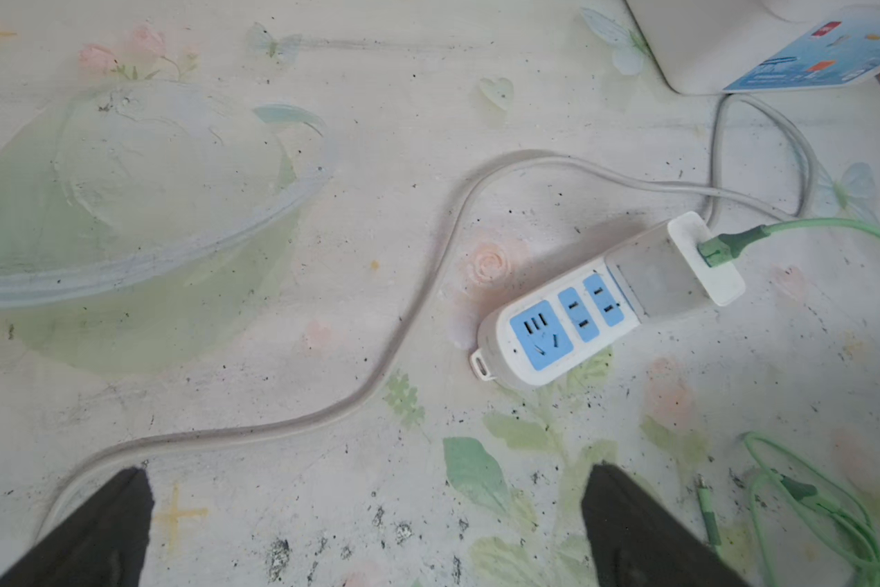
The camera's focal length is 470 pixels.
Left of the end effector or right of it, where's the port at pixel (537, 330)?
A. right
B. left
A
Report the depth value at the port at pixel (537, 330).
A. 6 in
B. 12 in
B
